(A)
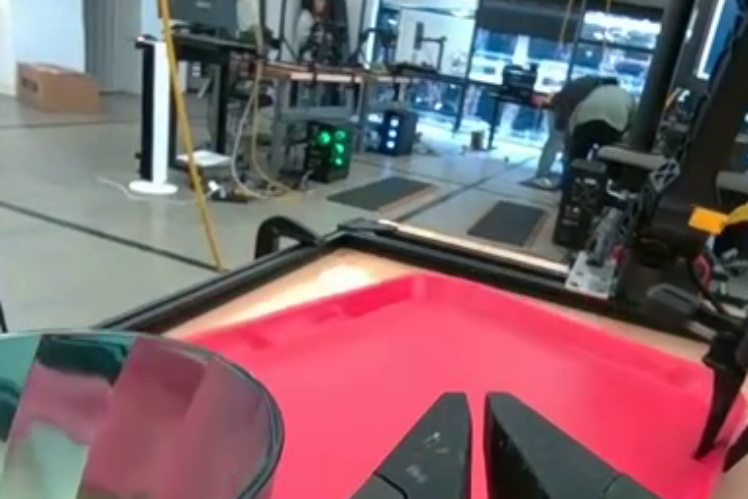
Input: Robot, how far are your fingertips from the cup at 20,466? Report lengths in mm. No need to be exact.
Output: 125mm
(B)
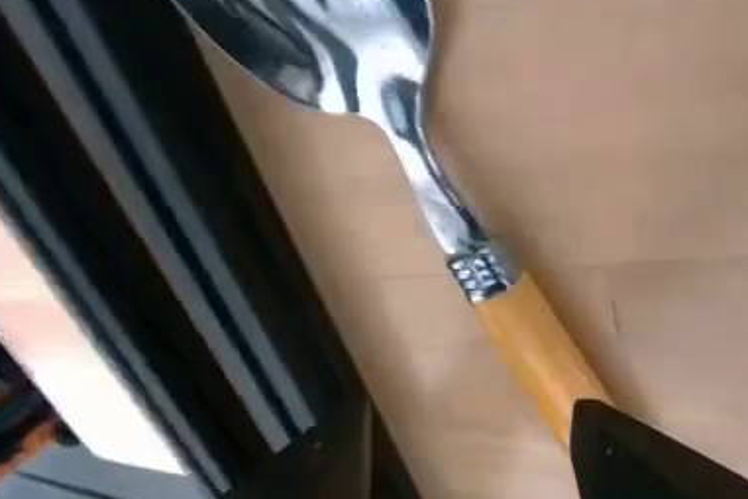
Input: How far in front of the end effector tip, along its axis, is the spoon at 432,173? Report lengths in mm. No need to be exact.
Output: 15mm
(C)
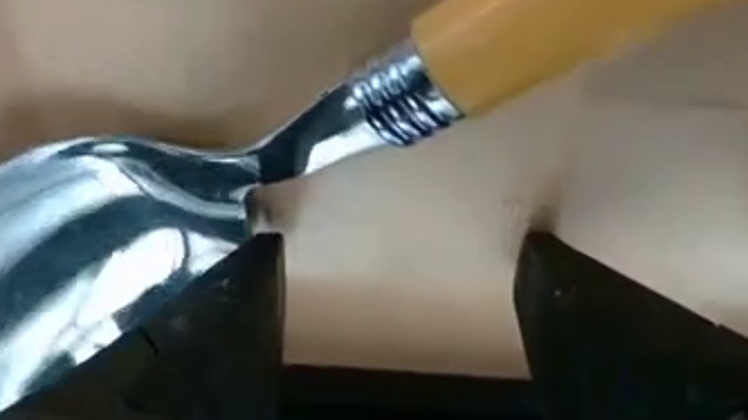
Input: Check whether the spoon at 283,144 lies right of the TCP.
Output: nope
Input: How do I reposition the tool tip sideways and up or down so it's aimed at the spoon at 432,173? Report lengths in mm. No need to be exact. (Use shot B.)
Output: left by 8mm and up by 41mm
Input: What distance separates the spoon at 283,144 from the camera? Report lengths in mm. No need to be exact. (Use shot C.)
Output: 104mm
